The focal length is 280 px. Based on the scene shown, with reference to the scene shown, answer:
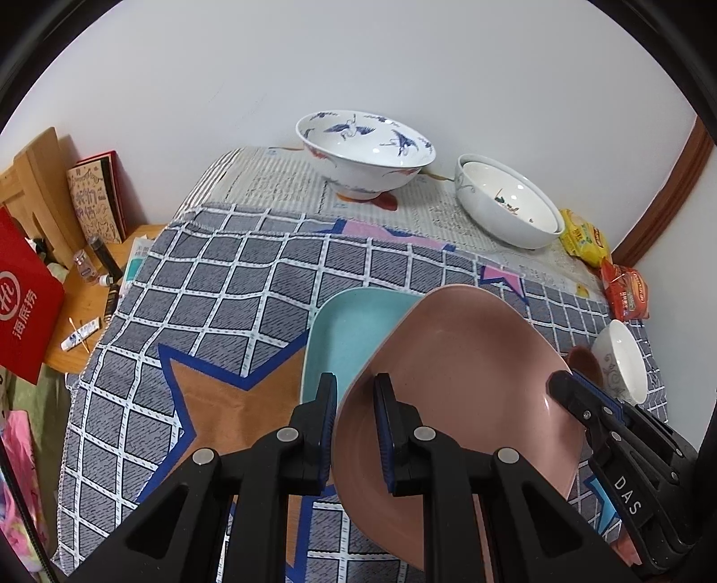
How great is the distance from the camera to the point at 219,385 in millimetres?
172

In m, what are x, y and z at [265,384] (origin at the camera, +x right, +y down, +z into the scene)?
(-0.063, 0.052, 0.186)

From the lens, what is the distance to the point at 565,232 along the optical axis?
16.05 inches

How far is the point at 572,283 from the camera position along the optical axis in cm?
34.4

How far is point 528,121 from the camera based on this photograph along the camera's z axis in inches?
12.63

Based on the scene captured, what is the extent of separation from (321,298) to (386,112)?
1.085 feet

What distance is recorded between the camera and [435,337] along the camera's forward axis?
0.15 m

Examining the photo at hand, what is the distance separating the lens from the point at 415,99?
32.8 centimetres

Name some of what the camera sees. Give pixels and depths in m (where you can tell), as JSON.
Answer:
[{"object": "pink square plate", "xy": [462, 371], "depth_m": 0.150}, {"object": "red bag", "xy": [22, 304]}, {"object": "teal square plate", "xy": [350, 332], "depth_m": 0.223}]

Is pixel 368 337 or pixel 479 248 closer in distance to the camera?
pixel 368 337

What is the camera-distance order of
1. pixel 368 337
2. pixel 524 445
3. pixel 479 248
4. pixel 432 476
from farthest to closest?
pixel 479 248 > pixel 368 337 > pixel 524 445 > pixel 432 476

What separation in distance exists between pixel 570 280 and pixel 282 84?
1.820 ft

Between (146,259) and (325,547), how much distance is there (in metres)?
0.31

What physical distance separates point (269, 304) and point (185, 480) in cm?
17.0

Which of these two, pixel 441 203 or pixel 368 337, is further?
pixel 441 203

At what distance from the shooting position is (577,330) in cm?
29.7

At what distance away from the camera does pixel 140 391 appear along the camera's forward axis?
0.15 meters

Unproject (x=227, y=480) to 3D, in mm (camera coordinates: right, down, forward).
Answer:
(-36, 48, 62)
